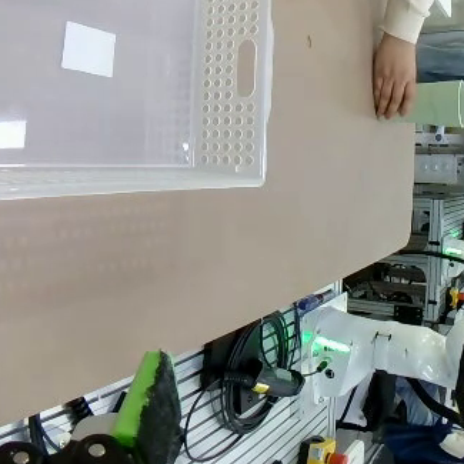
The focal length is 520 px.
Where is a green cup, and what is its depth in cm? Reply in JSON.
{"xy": [441, 102], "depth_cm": 91.9}
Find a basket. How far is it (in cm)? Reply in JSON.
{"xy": [102, 34], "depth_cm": 36.9}
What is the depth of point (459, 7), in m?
3.788
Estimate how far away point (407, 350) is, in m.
1.006
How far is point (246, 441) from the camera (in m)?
0.853
